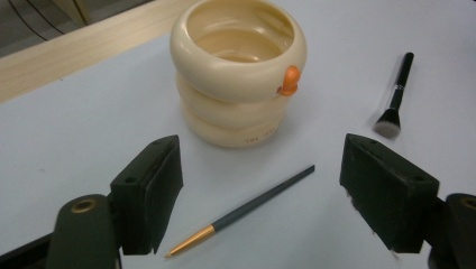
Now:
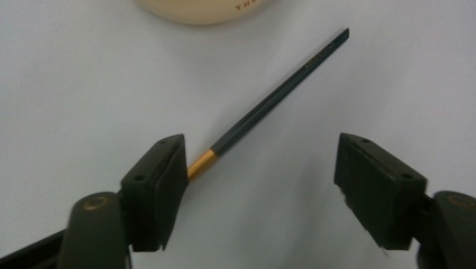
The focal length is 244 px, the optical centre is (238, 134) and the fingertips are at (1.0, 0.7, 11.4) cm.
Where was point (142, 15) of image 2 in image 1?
[188, 134]
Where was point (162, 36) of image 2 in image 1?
[196, 148]
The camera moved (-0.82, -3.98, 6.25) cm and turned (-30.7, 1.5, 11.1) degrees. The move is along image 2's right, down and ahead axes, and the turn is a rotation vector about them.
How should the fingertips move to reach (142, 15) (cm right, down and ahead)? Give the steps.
In image 1: (188, 134)
Lens distortion: small, but the shift is too small to rely on once the turn is undone
Estimated depth ≈ 13.9 cm
Right of the camera = (x - centre x) · depth / focal length = (142 - 238) · 13.9 / 244 = -5.5 cm
Down from the camera = (y - centre y) · depth / focal length = (15 - 134) · 13.9 / 244 = -6.8 cm
From the fingertips = (right, down, depth) - fingertips = (-5.5, -6.8, 13.9) - (1.0, 0.7, 11.4) = (-6.5, -7.5, 2.5) cm
Between the fingers? no
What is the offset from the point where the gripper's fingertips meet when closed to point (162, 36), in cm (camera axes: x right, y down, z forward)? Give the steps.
In image 1: (196, 148)
Lens distortion: small
Without the rotation = (196, 148) rotated by (30.7, -1.5, -11.1) degrees = (174, 18)
Shift in y = 18 - 36 = -18 px
Pixels from centre = 18 - 134 = -116 px
Depth = (focal length · move down - pixels from centre · move ahead) / shift = (244 · (-3.98) - (-116) · 6.25) / (-18) = (-971.12 - (-725)) / (-18) = -246.12 / (-18) = 13.7 cm
Right of the camera = (x - centre x) · depth / focal length = (162 - 238) · 13.7 / 244 = -4.3 cm
Down from the camera = (y - centre y) · depth / focal length = (36 - 134) · 13.7 / 244 = -5.5 cm
From the fingertips = (right, down, depth) - fingertips = (-4.3, -5.5, 13.7) - (1.0, 0.7, 11.4) = (-5.3, -6.2, 2.3) cm
Between the fingers? no
